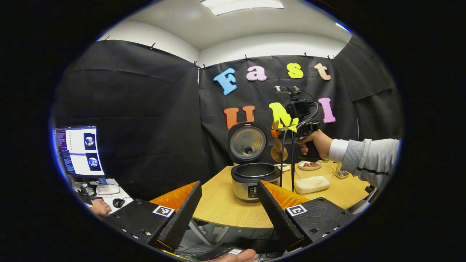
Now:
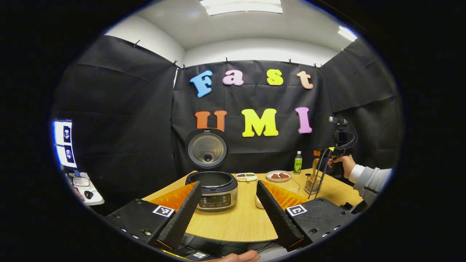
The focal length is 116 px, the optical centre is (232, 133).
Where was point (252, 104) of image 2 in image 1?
[278, 98]
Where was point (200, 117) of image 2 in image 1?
[229, 114]
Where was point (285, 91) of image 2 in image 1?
[307, 84]
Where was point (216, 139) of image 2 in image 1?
[256, 132]
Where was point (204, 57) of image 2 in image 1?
[222, 56]
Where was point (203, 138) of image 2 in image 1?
[244, 131]
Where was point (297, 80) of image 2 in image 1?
[315, 73]
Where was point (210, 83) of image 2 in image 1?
[234, 80]
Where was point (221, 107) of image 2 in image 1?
[249, 102]
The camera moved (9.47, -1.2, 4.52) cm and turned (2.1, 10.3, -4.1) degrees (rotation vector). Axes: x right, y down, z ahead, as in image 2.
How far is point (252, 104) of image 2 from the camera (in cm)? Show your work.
Match in image 1: (278, 98)
Lens distortion: too large to triangulate
Estimated depth: about 107.8 cm
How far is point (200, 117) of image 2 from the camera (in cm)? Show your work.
Match in image 1: (229, 114)
Lens distortion: small
With the camera's turn undone = (229, 114) rotated by (-2.1, -10.3, 4.1) degrees = (209, 117)
Shift in x = 209 - 200 = 9 px, too small to triangulate
Estimated depth: about 108.6 cm
